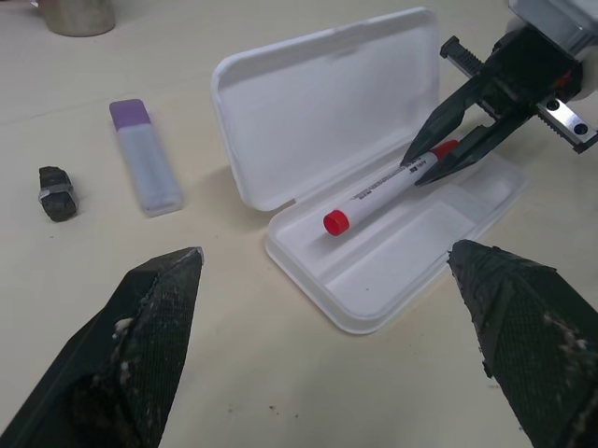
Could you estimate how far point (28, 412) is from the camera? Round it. ~5cm
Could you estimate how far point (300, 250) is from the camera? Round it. ~22cm
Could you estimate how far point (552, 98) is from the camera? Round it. ~21cm
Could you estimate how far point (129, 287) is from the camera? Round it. ~7cm
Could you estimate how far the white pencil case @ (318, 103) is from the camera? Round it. ~22cm
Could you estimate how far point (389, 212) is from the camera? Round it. ~25cm
